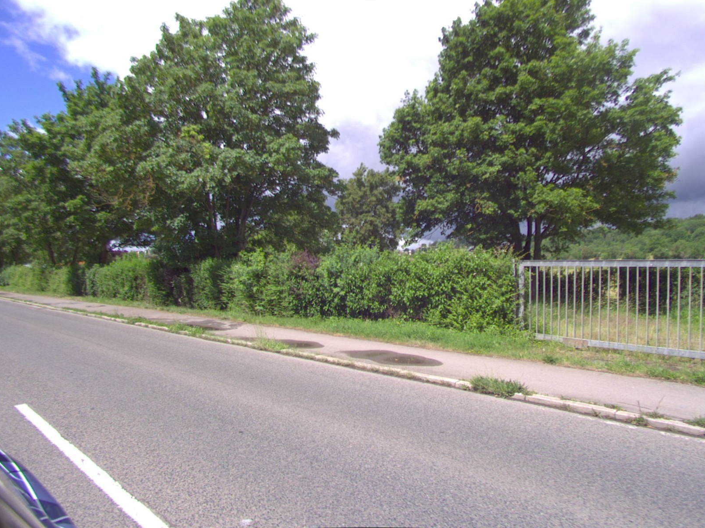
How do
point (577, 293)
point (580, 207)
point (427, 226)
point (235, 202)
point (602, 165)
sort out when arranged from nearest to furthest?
point (577, 293), point (580, 207), point (602, 165), point (235, 202), point (427, 226)

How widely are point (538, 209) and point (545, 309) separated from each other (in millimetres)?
5286

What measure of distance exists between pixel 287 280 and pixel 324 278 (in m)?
1.47

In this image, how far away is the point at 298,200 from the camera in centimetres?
1982

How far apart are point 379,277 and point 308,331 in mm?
2368

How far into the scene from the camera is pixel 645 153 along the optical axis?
1509cm

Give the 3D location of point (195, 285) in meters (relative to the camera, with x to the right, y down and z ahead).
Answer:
(-6.63, 0.90, 19.02)

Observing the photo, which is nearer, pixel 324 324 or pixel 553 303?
pixel 553 303

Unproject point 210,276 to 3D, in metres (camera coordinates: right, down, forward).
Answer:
(-5.64, 0.51, 17.84)

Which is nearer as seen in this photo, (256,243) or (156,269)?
(156,269)

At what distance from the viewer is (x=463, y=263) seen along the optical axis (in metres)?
10.2

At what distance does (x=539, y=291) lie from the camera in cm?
932

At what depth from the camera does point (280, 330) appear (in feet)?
39.8

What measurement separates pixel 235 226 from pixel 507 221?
1299 cm

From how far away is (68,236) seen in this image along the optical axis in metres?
38.6

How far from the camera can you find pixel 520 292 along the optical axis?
9.46 metres

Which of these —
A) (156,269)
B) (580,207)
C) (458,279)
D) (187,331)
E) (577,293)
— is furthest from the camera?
(156,269)

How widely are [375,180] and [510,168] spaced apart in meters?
23.0

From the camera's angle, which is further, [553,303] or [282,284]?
[282,284]

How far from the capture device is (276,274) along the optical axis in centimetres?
1494

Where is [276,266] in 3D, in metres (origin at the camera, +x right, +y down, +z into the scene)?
(-2.65, 0.08, 15.41)

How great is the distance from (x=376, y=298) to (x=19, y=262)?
183 ft

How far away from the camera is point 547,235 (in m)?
20.7
